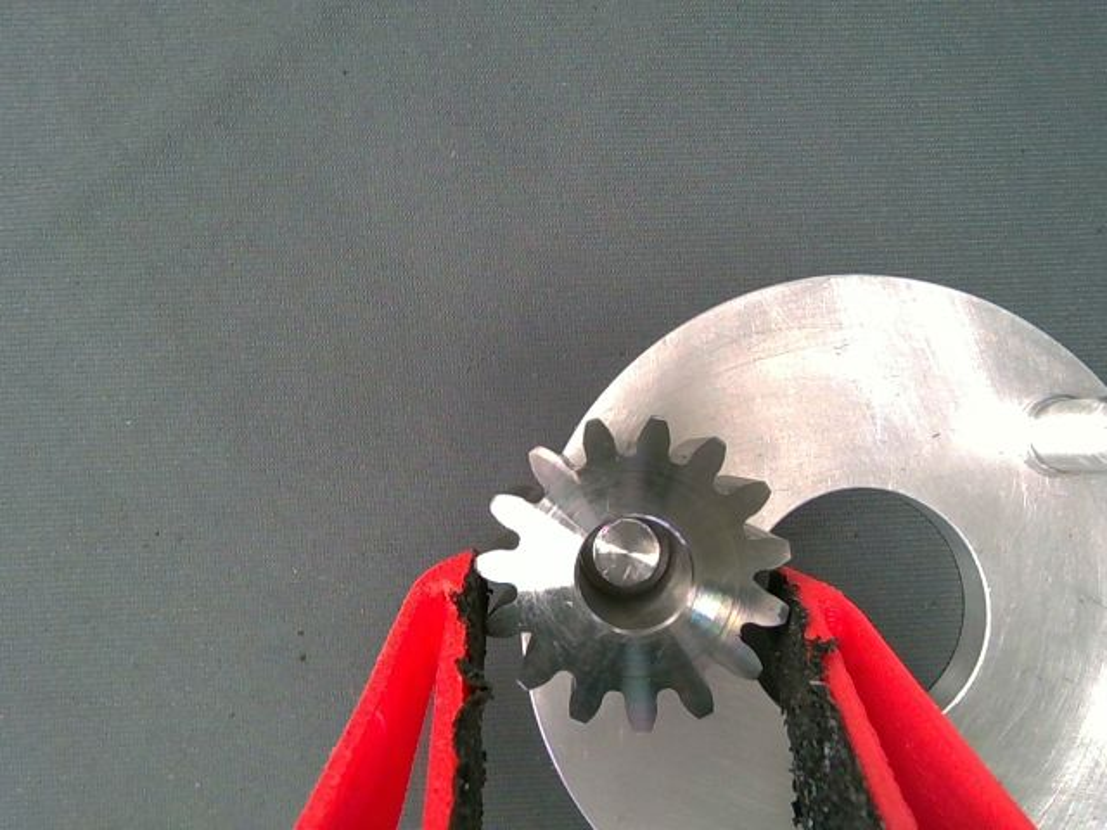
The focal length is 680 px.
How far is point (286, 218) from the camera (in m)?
0.14
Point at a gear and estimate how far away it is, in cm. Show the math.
Location: (659, 514)
Edge pixels: (633, 448), (633, 728)
Size in pixels = 728 − 448 = 280 px
True size ≈ 3.5 cm
Depth = focal length × true size ÷ size in pixels = 680 × 3.5 ÷ 280 = 8.5 cm
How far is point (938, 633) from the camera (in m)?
0.14
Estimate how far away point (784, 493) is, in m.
0.13
